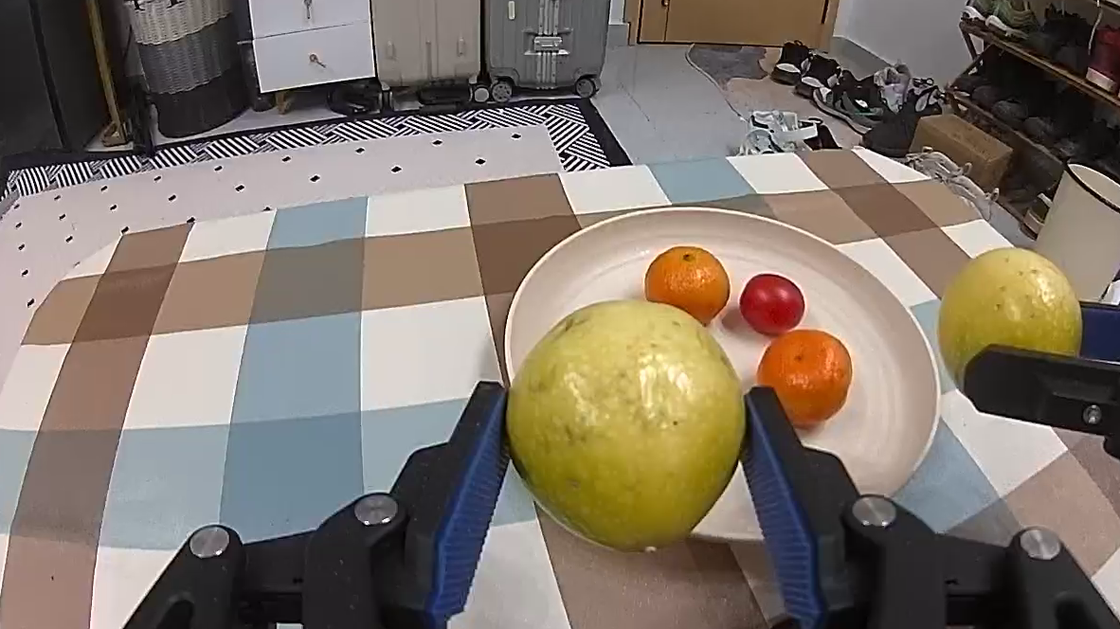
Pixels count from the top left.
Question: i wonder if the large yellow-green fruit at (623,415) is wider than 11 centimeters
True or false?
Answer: False

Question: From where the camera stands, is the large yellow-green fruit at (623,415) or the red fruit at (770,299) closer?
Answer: The large yellow-green fruit

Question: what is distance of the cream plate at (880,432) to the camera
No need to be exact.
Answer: 24 centimeters

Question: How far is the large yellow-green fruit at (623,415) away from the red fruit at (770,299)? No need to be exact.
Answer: 19 centimeters

